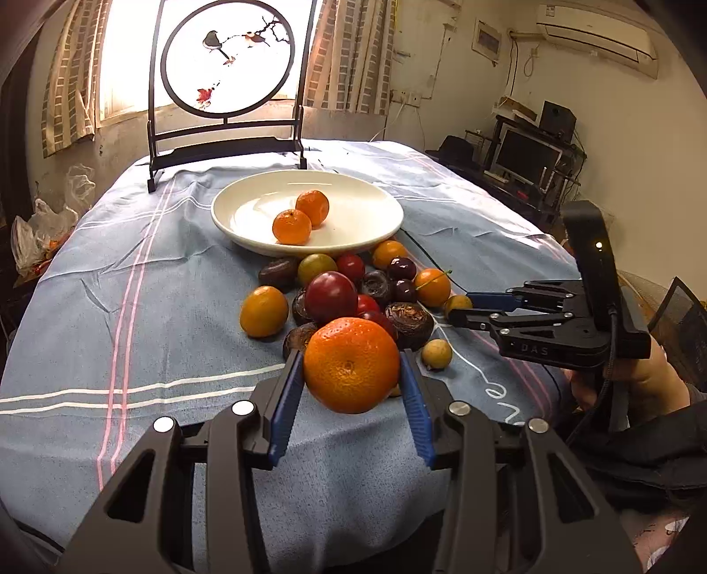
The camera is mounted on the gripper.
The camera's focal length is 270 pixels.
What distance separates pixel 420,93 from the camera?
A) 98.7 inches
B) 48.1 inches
B) 48.1 inches

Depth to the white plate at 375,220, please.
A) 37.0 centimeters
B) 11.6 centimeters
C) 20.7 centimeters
A) 37.0 centimeters

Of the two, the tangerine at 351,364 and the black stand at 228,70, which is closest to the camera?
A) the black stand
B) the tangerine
B) the tangerine

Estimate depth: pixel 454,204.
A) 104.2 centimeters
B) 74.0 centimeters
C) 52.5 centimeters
C) 52.5 centimeters

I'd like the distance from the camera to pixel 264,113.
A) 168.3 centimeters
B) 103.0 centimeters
B) 103.0 centimeters

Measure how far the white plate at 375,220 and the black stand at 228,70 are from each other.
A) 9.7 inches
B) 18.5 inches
B) 18.5 inches

